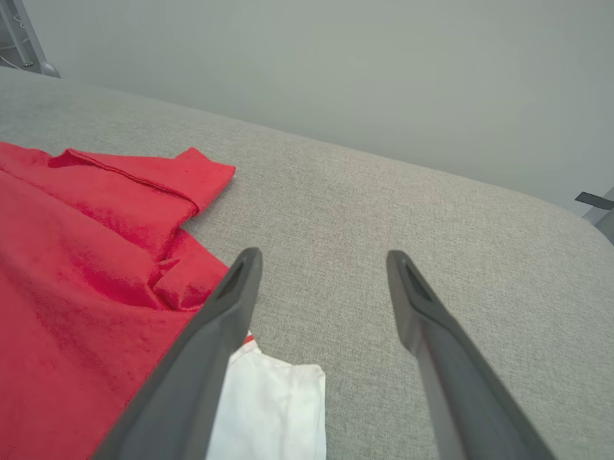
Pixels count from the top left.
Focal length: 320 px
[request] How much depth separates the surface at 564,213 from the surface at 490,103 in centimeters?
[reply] 10.0
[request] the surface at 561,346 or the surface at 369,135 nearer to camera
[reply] surface at 561,346
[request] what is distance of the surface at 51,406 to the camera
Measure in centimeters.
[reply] 16.3
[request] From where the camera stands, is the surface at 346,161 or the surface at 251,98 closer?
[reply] surface at 346,161
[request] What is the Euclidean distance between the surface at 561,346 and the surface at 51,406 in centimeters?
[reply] 34.1
